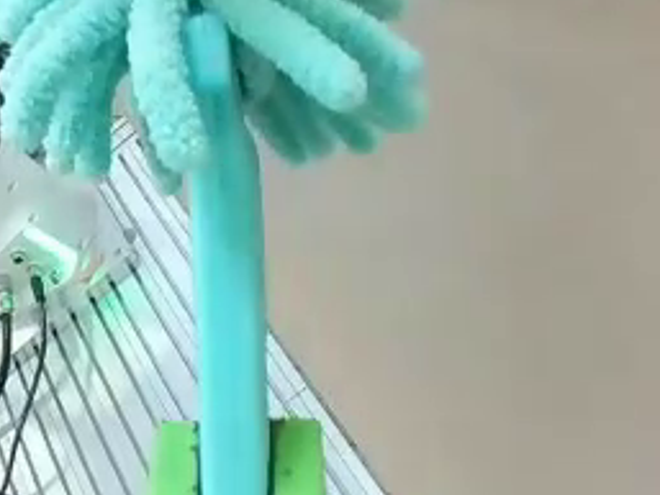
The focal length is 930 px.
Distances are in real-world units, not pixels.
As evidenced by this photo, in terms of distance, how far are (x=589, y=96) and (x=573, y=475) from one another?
0.302 meters

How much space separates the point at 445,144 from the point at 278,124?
634mm

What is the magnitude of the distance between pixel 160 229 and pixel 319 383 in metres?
0.420

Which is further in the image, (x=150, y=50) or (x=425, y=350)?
(x=425, y=350)

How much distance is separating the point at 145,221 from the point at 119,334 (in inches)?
5.77

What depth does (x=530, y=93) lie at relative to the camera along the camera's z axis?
73.0 cm

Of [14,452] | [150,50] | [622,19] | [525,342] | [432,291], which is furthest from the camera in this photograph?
[14,452]

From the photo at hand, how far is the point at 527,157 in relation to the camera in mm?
699

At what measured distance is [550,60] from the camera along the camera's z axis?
738mm

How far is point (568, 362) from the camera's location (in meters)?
0.599

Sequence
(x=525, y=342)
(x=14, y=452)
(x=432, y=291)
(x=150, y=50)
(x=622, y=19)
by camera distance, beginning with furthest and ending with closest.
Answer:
(x=14, y=452)
(x=622, y=19)
(x=432, y=291)
(x=525, y=342)
(x=150, y=50)

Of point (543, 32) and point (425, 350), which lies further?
point (543, 32)

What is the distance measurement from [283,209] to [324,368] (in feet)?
0.528

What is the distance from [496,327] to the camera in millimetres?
637

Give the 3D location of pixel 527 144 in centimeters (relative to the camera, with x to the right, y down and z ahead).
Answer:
(15.4, -7.8, 70.5)

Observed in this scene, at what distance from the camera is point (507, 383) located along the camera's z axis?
61.0 centimetres

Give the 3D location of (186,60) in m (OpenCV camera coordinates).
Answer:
(-0.017, -0.022, 0.107)

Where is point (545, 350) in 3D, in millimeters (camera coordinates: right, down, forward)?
(146, 69, 612)

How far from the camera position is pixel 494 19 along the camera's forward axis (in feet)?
2.589

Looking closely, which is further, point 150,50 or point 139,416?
point 139,416

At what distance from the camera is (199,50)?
4.22 inches

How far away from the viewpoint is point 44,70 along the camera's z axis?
11.3 centimetres

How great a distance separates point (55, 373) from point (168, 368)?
6.10 inches
